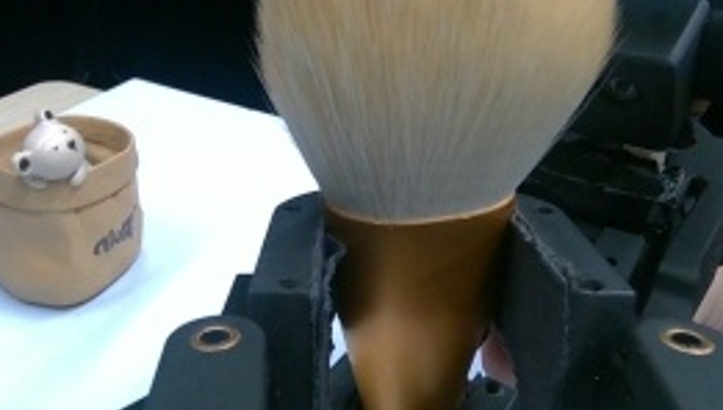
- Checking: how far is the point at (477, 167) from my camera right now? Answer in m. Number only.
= 0.07
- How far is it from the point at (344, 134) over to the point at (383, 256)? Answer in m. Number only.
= 0.02
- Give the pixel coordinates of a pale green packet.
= pale green packet not visible
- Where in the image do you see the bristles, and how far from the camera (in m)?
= (436, 26), 0.06 m
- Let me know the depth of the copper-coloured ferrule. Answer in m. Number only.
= 0.08
